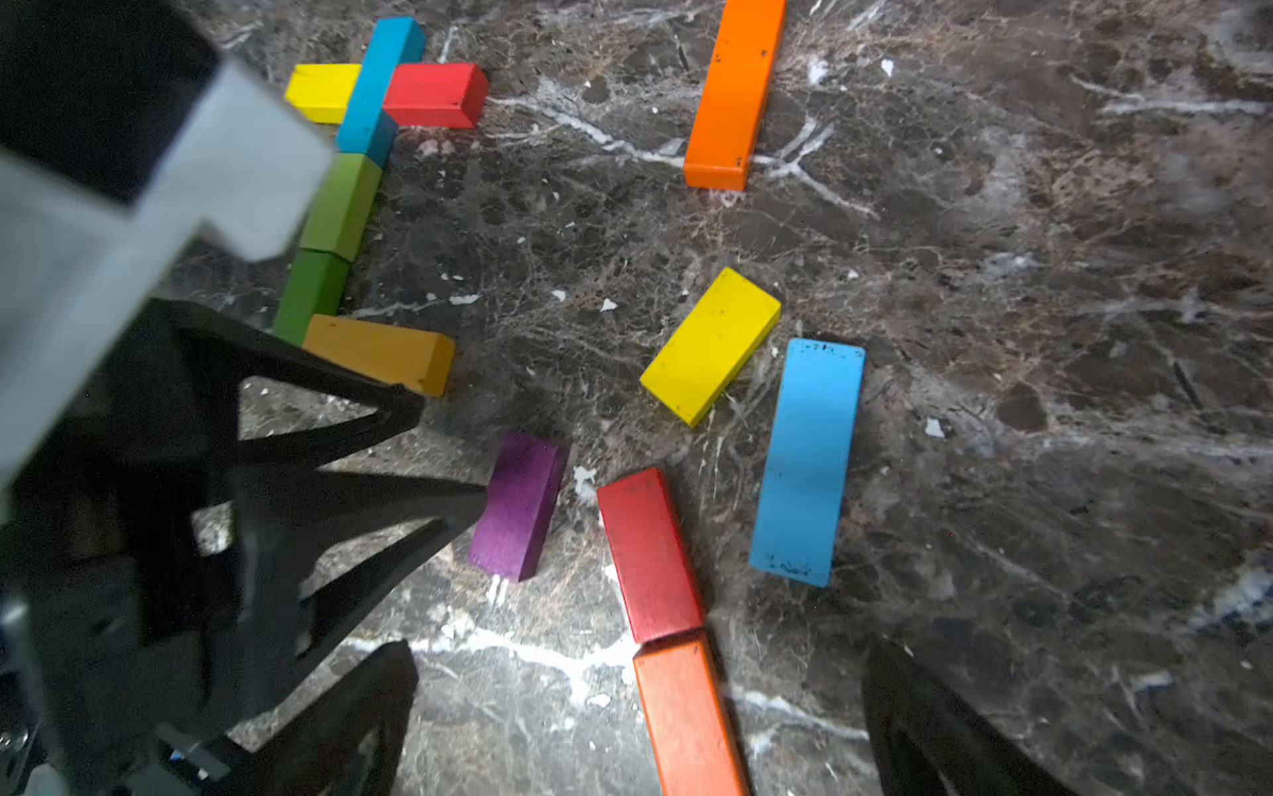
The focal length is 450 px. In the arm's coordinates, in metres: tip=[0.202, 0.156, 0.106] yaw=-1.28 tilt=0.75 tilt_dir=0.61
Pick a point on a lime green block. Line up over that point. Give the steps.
Lime green block: pixel (341, 207)
Where the gripper would land: (692, 603)
Offset right in the picture ≈ -0.204 m
Offset up in the picture ≈ 0.198 m
Picture right, in the arm's axes = (cos(yaw), sin(yaw)) = (cos(-1.28), sin(-1.28)) = (0.287, -0.958)
Picture up, in the arm's axes = (-sin(yaw), cos(yaw)) = (0.958, 0.287)
Move = offset right × picture right + offset up × picture up = -0.204 × (0.287, -0.958) + 0.198 × (0.958, 0.287) = (0.131, 0.252) m
Target = tip + move = (0.202, 0.156) + (0.131, 0.252) = (0.333, 0.408) m
Length of the move = √(0.131² + 0.252²) = 0.284 m
Already lined up (within 0.02 m)? 0.284 ≥ 0.02, so no
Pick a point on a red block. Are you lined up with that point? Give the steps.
Red block: pixel (646, 551)
Where the gripper would land: (692, 603)
Offset right in the picture ≈ -0.018 m
Offset up in the picture ≈ 0.018 m
Picture right, in the arm's axes = (cos(yaw), sin(yaw)) = (cos(-1.28), sin(-1.28)) = (0.287, -0.958)
Picture up, in the arm's axes = (-sin(yaw), cos(yaw)) = (0.958, 0.287)
Move = offset right × picture right + offset up × picture up = -0.018 × (0.287, -0.958) + 0.018 × (0.958, 0.287) = (0.012, 0.022) m
Target = tip + move = (0.202, 0.156) + (0.012, 0.022) = (0.214, 0.178) m
Length of the move = √(0.012² + 0.022²) = 0.025 m
Lined up (within 0.02 m)? 0.025 ≥ 0.02, so no
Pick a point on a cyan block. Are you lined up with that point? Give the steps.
Cyan block: pixel (805, 461)
Where the gripper would land: (692, 603)
Offset right in the picture ≈ 0.045 m
Offset up in the picture ≈ 0.050 m
Picture right, in the arm's axes = (cos(yaw), sin(yaw)) = (cos(-1.28), sin(-1.28)) = (0.287, -0.958)
Picture up, in the arm's axes = (-sin(yaw), cos(yaw)) = (0.958, 0.287)
Move = offset right × picture right + offset up × picture up = 0.045 × (0.287, -0.958) + 0.050 × (0.958, 0.287) = (0.061, -0.029) m
Target = tip + move = (0.202, 0.156) + (0.061, -0.029) = (0.263, 0.127) m
Length of the move = √(0.061² + (-0.029)²) = 0.068 m
Lined up (within 0.02 m)? 0.068 ≥ 0.02, so no
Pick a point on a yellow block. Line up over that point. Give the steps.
Yellow block: pixel (710, 345)
Where the gripper would land: (692, 603)
Offset right in the picture ≈ 0.011 m
Offset up in the picture ≈ 0.097 m
Picture right, in the arm's axes = (cos(yaw), sin(yaw)) = (cos(-1.28), sin(-1.28)) = (0.287, -0.958)
Picture up, in the arm's axes = (-sin(yaw), cos(yaw)) = (0.958, 0.287)
Move = offset right × picture right + offset up × picture up = 0.011 × (0.287, -0.958) + 0.097 × (0.958, 0.287) = (0.096, 0.017) m
Target = tip + move = (0.202, 0.156) + (0.096, 0.017) = (0.298, 0.173) m
Length of the move = √(0.096² + 0.017²) = 0.097 m
Already lined up (within 0.02 m)? 0.097 ≥ 0.02, so no
